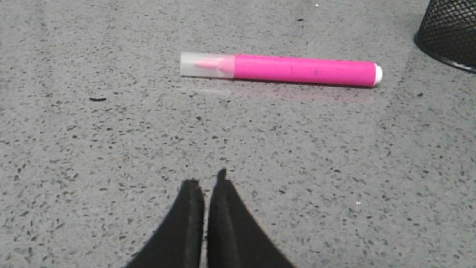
For the pen seen at x=196, y=64, what's the left/right correction for the gripper? Measure in millimeters. 6 to the left
tcp to the pen seen at x=196, y=64 along the approach axis, how far
Measure in millimeters. 160
